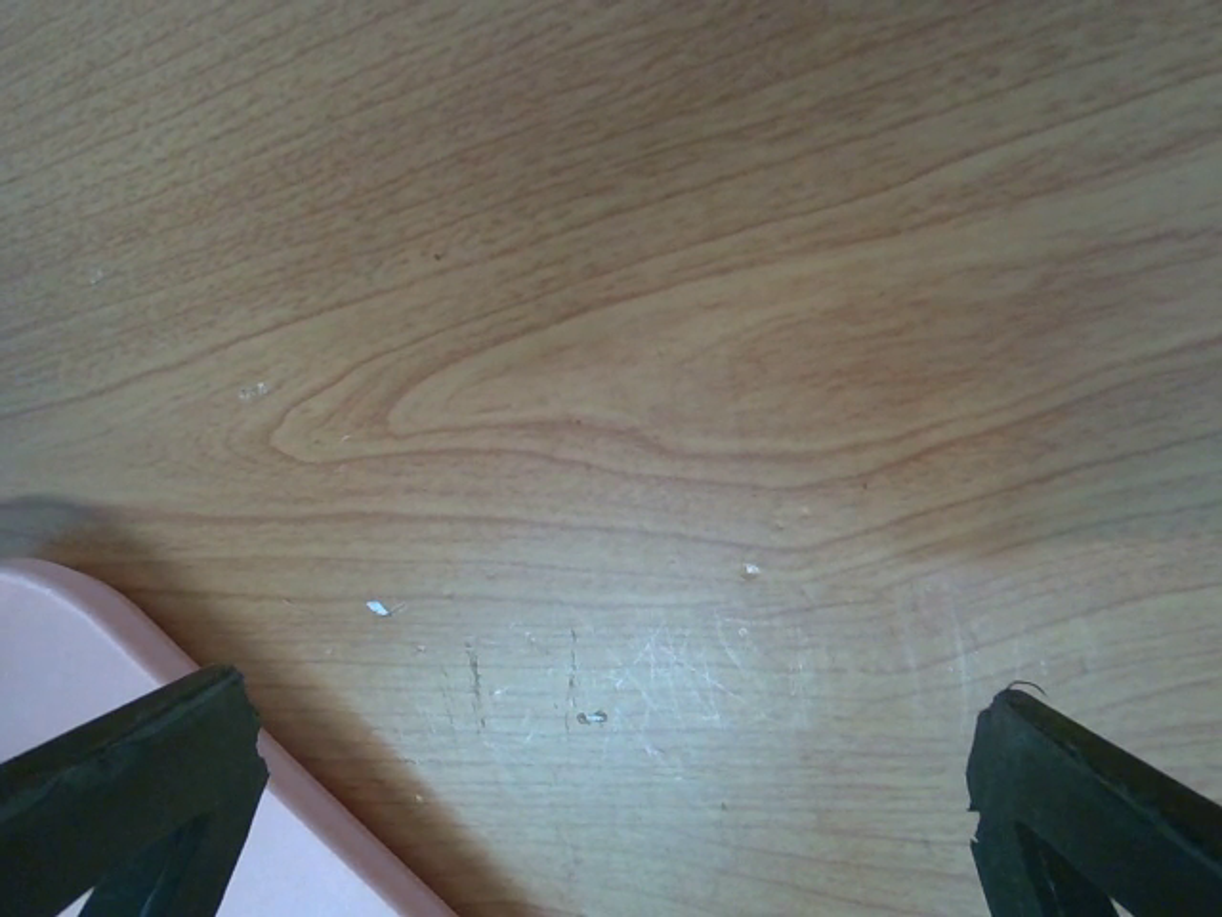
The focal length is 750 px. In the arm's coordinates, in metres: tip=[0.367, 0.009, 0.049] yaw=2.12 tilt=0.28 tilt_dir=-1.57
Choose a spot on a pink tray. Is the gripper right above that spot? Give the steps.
Pink tray: pixel (83, 619)
Spot straight below the gripper: (675, 586)
Offset right in the picture ≈ -0.117 m
Offset up in the picture ≈ -0.015 m
Picture right, in the arm's axes = (cos(yaw), sin(yaw)) = (cos(2.12), sin(2.12)) = (-0.522, 0.853)
Picture up, in the arm's axes = (-sin(yaw), cos(yaw)) = (-0.853, -0.522)
Move = offset right * picture right + offset up * picture up = -0.117 * (-0.522, 0.853) + (-0.015) * (-0.853, -0.522) = (0.074, -0.092) m
New position = tip + move = (0.367, 0.009) + (0.074, -0.092) = (0.441, -0.083) m
Distance to move = sqrt(0.074^2 + (-0.092)^2) = 0.118 m
Lined up (within 0.02 m)? 0.118 >= 0.02, so no
